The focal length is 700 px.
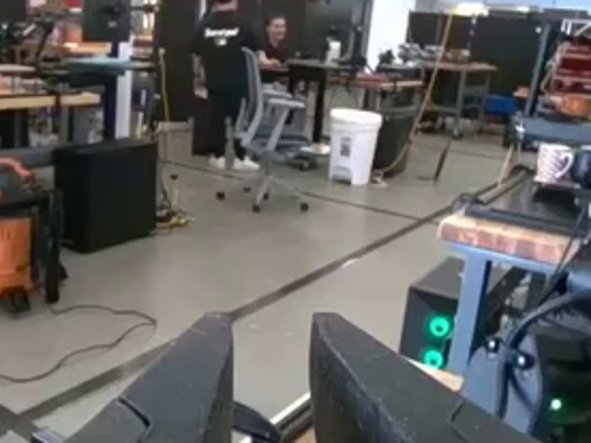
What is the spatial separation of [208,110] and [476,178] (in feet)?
7.547

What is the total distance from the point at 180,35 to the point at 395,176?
2.271 meters

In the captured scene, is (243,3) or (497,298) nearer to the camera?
(497,298)

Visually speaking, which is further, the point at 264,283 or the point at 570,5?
the point at 570,5

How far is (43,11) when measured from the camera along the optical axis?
178.05 inches

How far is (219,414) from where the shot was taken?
73mm

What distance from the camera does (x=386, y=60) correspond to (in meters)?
5.846

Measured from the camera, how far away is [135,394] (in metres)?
0.074

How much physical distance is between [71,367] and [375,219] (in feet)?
10.332

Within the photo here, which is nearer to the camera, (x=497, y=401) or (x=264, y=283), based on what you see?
(x=497, y=401)

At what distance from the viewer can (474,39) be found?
5829 mm

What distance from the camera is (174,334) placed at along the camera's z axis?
9.923ft

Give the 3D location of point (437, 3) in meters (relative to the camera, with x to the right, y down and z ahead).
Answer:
(1.156, -1.809, 5.907)

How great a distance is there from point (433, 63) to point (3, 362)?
4.340 m

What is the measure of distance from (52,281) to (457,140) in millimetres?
4019

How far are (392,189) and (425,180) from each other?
0.370 m

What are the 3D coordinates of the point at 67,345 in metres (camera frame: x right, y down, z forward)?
(-0.948, 0.515, 2.787)

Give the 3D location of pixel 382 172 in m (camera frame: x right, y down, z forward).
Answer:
(0.737, -0.432, 6.219)

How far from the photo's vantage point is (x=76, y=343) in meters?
2.818

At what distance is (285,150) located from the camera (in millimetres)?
6151

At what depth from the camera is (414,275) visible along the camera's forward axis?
420.7 centimetres

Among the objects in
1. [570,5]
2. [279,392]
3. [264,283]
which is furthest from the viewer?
[570,5]

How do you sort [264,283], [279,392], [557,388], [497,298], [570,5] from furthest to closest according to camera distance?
[570,5] > [264,283] > [279,392] > [497,298] > [557,388]
